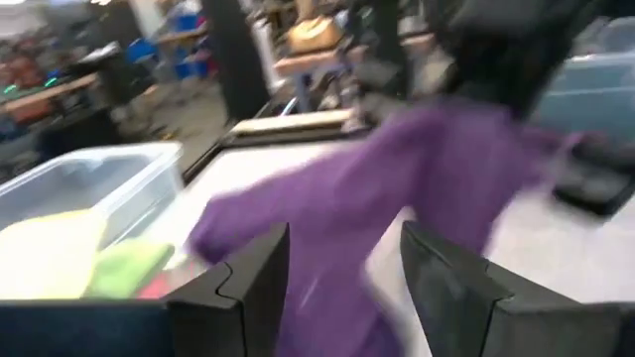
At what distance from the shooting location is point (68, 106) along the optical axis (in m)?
3.341

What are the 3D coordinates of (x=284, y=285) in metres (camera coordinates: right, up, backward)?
(-0.010, -0.030, -0.093)

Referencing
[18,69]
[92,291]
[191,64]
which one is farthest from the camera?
[191,64]

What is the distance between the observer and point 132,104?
4.210 m

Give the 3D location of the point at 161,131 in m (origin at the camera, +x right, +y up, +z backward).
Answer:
(-1.839, 0.586, -3.715)

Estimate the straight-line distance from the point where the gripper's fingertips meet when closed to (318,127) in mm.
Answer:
610

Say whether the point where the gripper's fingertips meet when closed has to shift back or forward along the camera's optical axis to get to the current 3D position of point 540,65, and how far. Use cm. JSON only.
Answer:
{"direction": "forward", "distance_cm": 6.3}

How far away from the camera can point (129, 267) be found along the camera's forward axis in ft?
0.976

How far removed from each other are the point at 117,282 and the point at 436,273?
302 mm

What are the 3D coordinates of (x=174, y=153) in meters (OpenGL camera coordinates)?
(-0.153, 0.030, -0.337)

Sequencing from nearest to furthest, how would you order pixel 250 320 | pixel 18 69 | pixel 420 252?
1. pixel 250 320
2. pixel 420 252
3. pixel 18 69

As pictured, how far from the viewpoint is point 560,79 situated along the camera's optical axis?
36.1 cm

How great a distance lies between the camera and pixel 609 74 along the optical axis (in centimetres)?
33.5

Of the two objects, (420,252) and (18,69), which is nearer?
(420,252)

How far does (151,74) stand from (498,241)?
4.911 m

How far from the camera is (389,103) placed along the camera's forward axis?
0.818 feet

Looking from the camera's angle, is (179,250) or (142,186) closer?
(142,186)

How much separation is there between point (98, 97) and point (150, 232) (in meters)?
4.147

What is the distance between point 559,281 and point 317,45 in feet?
5.080

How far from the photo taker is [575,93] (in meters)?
0.359

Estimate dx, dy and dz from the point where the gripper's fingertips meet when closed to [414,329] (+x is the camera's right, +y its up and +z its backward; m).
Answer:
(0.071, -0.109, -0.166)

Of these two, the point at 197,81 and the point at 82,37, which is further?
the point at 197,81

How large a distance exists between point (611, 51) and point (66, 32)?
455.9cm

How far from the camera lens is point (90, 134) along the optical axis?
303.7cm

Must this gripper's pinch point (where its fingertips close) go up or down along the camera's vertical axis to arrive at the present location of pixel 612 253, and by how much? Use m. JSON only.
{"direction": "down", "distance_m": 0.049}

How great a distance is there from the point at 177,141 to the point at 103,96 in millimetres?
1162

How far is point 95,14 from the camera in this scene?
362.9 centimetres
